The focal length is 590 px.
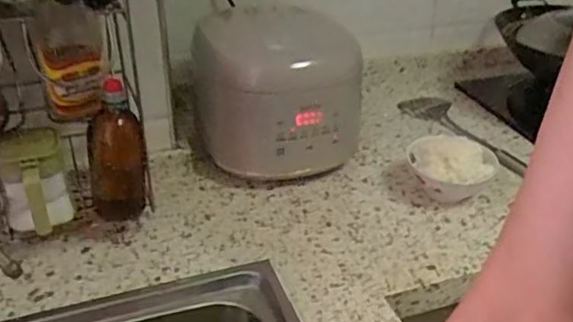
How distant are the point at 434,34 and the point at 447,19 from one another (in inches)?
2.56

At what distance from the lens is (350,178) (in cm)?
91.3

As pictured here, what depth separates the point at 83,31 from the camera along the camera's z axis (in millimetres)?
651

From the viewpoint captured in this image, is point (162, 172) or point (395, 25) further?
point (395, 25)

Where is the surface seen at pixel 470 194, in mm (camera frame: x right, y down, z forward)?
(271, 49, 864)

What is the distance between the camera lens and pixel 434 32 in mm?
1284

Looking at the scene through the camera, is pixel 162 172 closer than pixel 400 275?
No

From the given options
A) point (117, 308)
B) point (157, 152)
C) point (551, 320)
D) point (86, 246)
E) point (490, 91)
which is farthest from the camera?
point (490, 91)

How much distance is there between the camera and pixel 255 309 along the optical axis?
67.9cm

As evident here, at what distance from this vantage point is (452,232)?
80.0cm

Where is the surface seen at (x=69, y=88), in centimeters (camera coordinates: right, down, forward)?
(-23.2, -7.7, 64.4)

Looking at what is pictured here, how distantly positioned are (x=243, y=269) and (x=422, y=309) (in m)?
0.228

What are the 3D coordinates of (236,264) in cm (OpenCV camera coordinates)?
(-6.2, 12.8, 73.5)

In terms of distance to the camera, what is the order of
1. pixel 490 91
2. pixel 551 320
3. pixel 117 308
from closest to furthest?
pixel 551 320, pixel 117 308, pixel 490 91

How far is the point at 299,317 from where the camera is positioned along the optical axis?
2.195 feet

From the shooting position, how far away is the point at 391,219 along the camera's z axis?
82.2cm

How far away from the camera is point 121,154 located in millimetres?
766

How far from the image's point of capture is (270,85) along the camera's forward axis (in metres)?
0.793

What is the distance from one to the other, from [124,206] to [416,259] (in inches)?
15.41

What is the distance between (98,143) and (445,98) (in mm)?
680

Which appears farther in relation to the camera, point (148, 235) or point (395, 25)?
point (395, 25)

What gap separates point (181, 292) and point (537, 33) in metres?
0.761

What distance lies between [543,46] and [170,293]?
77.3cm
